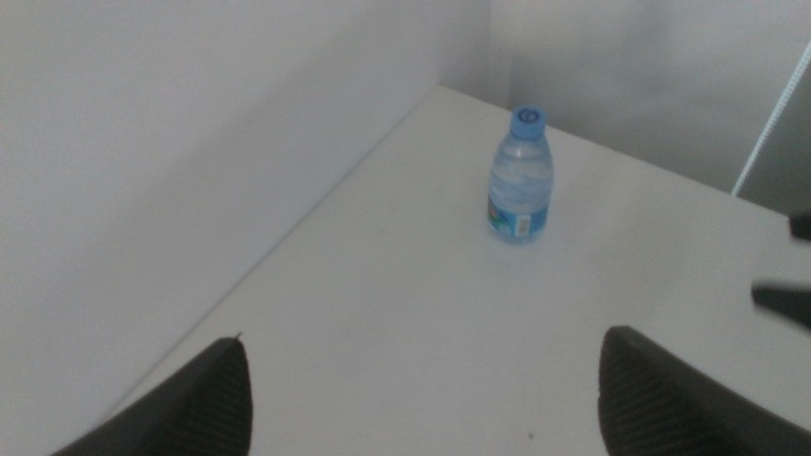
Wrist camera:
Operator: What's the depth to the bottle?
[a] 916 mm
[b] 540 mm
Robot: [b] 540 mm
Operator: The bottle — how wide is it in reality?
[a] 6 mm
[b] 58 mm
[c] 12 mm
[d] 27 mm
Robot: [b] 58 mm
